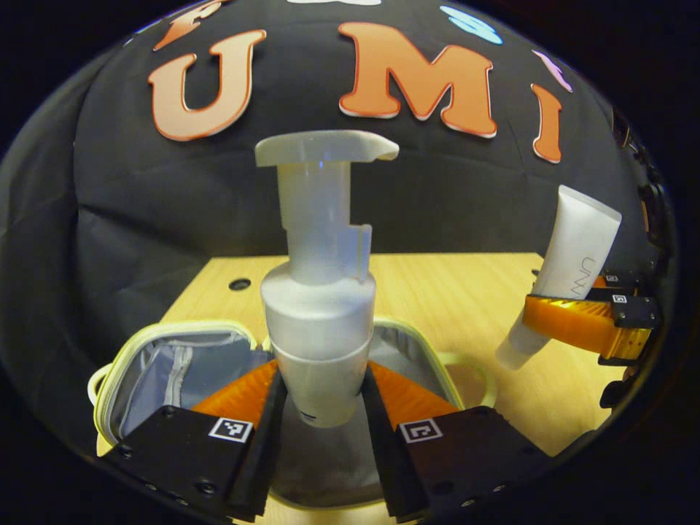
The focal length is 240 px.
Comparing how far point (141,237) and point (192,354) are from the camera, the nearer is point (192,354).
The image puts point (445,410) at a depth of 0.079 m.
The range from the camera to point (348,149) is 0.065 m.
